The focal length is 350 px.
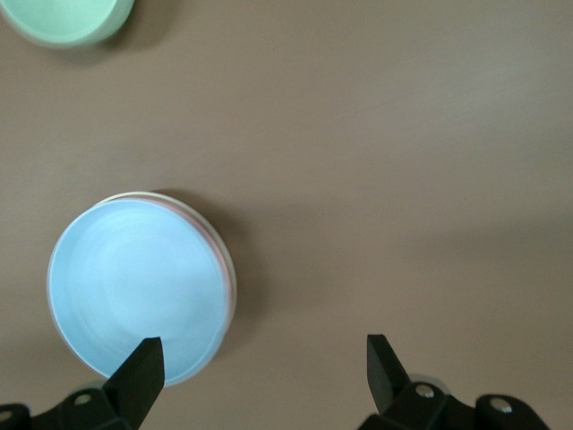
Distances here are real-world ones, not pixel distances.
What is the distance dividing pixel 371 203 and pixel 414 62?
138mm

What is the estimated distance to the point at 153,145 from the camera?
371 millimetres

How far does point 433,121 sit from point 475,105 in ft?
0.129

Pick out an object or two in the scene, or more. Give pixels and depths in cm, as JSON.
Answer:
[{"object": "blue plate", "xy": [135, 286], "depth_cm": 35.6}]

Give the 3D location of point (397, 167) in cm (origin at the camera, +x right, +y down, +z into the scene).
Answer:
(10.6, -4.8, 33.9)

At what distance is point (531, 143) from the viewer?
31.7 centimetres

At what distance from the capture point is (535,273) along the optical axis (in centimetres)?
33.5

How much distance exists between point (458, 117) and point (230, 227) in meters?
0.251

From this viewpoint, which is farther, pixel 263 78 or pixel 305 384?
pixel 305 384

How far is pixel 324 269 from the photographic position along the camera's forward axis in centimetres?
36.6

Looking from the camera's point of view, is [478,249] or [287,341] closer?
[478,249]

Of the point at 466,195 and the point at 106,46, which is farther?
the point at 106,46

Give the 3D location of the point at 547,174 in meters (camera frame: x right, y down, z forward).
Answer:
(0.240, -0.039, 0.319)

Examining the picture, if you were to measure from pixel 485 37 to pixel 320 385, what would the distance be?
386mm

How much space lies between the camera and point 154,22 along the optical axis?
35.1cm

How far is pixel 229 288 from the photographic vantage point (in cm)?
34.0

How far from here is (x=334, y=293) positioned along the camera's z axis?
0.368m

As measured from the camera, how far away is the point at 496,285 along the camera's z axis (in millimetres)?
343
